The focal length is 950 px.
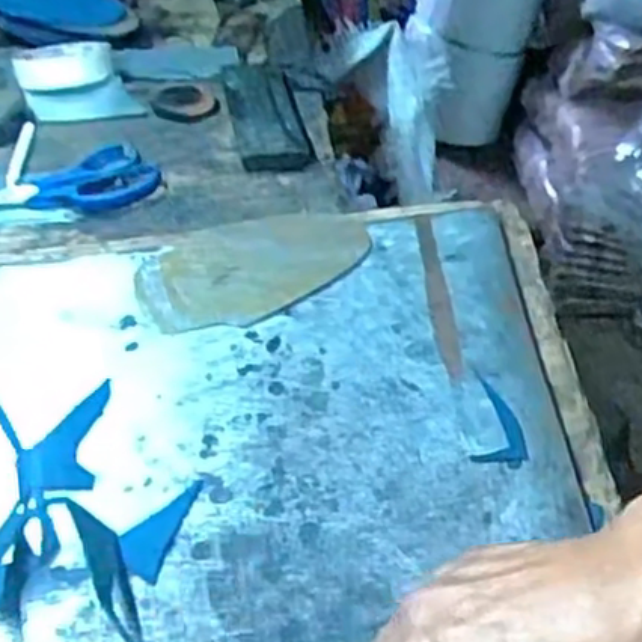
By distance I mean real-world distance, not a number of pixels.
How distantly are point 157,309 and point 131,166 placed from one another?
19.1cm

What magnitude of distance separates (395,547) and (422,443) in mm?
64

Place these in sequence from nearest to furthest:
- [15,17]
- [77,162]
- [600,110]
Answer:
[77,162] < [15,17] < [600,110]

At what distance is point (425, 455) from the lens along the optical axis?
1.601ft

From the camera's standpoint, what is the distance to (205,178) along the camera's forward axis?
0.729 metres

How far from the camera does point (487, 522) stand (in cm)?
45.7

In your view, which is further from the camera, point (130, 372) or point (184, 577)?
point (130, 372)

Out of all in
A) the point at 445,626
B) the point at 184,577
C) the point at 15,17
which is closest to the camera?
the point at 445,626

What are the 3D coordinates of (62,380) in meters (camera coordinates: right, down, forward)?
(-0.145, 0.034, 0.547)

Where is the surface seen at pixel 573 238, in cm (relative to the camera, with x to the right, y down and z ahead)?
(48.6, -15.8, 181.9)

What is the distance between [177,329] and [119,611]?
0.187m

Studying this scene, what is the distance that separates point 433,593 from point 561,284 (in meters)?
1.672

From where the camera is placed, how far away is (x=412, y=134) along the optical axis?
1.166 m

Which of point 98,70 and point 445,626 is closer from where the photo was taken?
point 445,626

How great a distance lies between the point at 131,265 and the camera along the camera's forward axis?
0.612m

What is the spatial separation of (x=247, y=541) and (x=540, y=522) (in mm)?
141

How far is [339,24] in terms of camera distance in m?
1.177

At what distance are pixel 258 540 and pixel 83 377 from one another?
0.511ft

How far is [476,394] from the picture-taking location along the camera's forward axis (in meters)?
0.513

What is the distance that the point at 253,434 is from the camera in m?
0.507

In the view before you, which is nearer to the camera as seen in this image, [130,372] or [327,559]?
[327,559]

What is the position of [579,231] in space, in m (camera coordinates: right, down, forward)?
(0.492, -0.171, 1.800)

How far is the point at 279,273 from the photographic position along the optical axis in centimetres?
59.2
